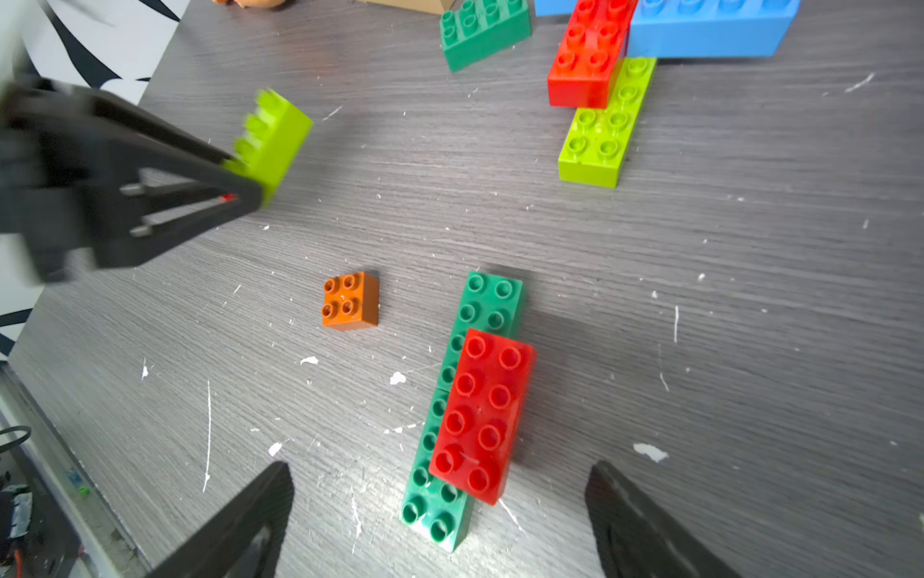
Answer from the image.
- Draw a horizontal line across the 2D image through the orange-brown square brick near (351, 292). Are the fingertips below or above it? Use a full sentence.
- The fingertips appear below the orange-brown square brick near (351, 292) in the 2D image.
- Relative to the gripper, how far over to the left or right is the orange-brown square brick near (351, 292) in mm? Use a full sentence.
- Seen from the wrist camera, the orange-brown square brick near (351, 292) is offset from the fingertips by 64 mm left.
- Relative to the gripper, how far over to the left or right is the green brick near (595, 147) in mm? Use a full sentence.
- Seen from the wrist camera, the green brick near (595, 147) is offset from the fingertips by 79 mm right.
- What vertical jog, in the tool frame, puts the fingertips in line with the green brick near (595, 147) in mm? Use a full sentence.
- The up/down move of the end effector in its own frame that lines it up with the green brick near (595, 147) is 75 mm up.
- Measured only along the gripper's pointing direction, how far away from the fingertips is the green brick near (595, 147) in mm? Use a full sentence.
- To be level with the green brick near (595, 147), the gripper must still advance 126 mm.
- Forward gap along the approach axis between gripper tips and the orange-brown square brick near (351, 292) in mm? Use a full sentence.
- For the fingertips to be even with the orange-brown square brick near (351, 292), the arm must advance 129 mm.
